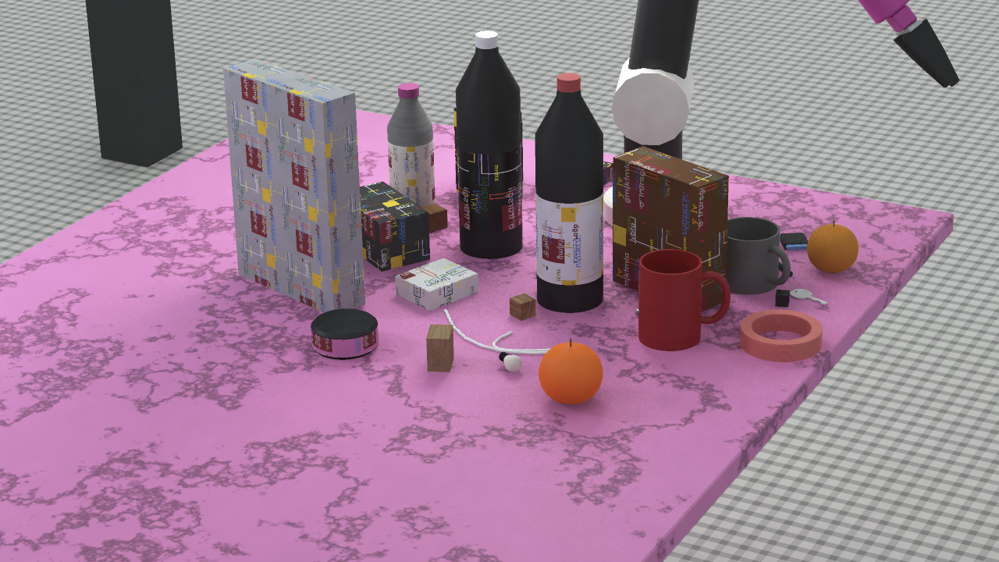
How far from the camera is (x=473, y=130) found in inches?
116.49

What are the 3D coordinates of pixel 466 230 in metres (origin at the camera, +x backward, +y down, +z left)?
(-3.031, -0.070, 0.046)

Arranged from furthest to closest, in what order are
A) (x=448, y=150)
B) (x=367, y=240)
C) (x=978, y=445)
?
(x=978, y=445) > (x=448, y=150) > (x=367, y=240)

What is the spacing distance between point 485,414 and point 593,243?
336 millimetres

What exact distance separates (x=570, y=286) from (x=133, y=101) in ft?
9.612

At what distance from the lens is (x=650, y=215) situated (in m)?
2.863

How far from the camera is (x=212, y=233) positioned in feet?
10.273

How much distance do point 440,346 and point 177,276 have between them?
47.8cm

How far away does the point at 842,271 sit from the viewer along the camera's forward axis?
295.6 centimetres

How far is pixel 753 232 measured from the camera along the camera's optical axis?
2957 millimetres

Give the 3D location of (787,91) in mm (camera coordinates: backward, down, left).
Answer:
(-6056, -524, -796)

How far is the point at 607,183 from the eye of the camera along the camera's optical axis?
3.279 meters

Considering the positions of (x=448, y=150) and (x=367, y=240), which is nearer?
(x=367, y=240)

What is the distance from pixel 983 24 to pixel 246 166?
411.7 cm

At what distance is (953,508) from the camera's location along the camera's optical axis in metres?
3.994

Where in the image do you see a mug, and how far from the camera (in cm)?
(674, 300), 273.1 cm

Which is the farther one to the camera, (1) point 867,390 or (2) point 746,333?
(1) point 867,390

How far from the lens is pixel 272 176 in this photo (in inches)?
113.02
